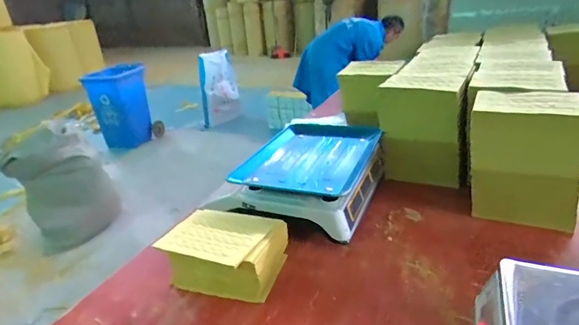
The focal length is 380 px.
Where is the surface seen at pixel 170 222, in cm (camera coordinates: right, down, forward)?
(-75.2, 38.1, 239.1)

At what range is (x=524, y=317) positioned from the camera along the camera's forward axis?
38.6 cm

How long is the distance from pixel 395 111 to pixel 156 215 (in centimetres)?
187.0

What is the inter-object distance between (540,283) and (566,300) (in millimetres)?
28

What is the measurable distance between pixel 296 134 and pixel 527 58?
1.875 feet

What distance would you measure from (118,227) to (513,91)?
7.039 ft

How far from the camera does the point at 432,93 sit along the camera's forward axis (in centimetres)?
77.7

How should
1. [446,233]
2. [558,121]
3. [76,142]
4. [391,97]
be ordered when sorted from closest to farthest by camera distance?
[558,121]
[446,233]
[391,97]
[76,142]

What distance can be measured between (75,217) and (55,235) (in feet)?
0.470

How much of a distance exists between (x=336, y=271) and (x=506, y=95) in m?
0.445

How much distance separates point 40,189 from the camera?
76.69 inches

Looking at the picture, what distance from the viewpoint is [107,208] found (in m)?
2.181

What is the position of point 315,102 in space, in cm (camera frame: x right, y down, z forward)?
(19.6, -45.5, 288.0)

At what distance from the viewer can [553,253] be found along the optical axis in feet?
2.057

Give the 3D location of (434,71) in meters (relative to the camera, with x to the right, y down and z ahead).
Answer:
(0.337, -0.213, 0.882)

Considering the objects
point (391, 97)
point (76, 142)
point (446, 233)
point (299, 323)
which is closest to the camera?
point (299, 323)

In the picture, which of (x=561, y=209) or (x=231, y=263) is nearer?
(x=231, y=263)

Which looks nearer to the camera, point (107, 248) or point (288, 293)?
point (288, 293)

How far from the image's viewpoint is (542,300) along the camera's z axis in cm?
40.2

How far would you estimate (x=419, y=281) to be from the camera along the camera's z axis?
581mm

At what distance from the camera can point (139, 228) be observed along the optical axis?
2.284 metres

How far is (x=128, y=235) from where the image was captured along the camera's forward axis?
7.388 ft

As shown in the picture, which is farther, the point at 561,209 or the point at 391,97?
the point at 391,97
